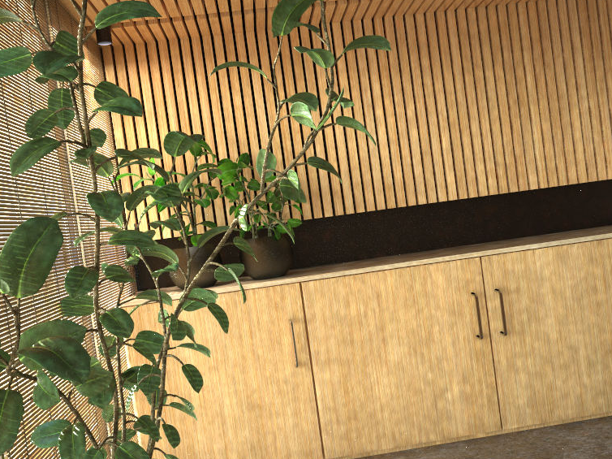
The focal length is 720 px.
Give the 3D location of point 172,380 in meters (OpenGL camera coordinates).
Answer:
(-0.87, -0.99, -4.72)

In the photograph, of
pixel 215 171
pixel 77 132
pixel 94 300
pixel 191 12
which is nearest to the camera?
pixel 94 300

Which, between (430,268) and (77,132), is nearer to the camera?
(77,132)

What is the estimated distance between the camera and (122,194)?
3828 mm

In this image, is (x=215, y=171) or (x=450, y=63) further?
(x=450, y=63)

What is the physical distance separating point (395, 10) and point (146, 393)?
11.5 feet

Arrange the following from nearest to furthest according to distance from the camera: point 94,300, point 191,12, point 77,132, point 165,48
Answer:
1. point 94,300
2. point 77,132
3. point 191,12
4. point 165,48

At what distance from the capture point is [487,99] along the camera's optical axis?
549 cm

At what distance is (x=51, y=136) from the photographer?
144 inches

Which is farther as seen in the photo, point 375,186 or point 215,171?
point 375,186

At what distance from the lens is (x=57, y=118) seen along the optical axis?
2524 millimetres

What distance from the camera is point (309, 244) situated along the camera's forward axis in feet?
18.3

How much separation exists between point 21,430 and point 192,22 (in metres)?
3.10

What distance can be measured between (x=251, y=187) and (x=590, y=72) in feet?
9.19

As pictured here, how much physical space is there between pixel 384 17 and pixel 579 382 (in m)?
2.99

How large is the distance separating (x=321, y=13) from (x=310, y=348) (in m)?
2.59

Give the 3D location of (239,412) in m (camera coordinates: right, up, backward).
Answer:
(-0.44, -1.20, -4.75)

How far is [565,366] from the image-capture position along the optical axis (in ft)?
16.0

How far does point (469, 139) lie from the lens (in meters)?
5.45

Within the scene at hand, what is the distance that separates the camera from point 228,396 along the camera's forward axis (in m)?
4.74

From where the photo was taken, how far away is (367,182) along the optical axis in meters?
5.40

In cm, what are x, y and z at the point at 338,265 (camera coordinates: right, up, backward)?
(25, -27, -536)

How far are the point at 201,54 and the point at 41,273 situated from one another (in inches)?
140
